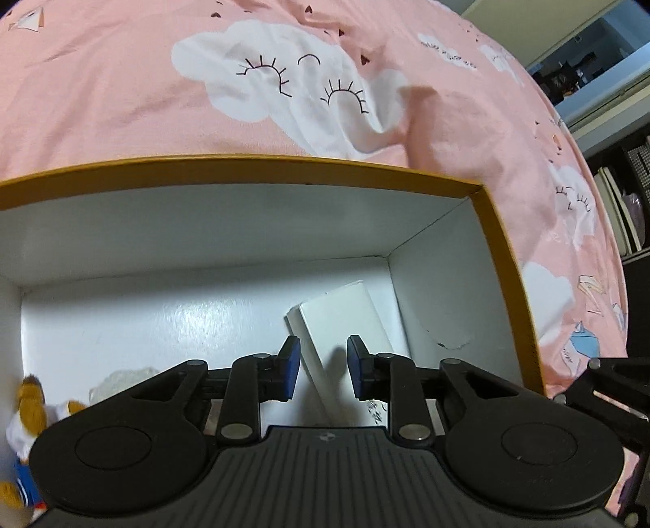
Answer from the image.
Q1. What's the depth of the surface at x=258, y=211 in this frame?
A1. 13.4 cm

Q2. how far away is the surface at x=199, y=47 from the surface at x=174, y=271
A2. 19.2 cm

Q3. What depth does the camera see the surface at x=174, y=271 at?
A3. 17.1 cm

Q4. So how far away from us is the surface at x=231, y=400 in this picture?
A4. 7.4 cm

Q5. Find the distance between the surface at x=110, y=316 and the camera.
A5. 14.8 cm

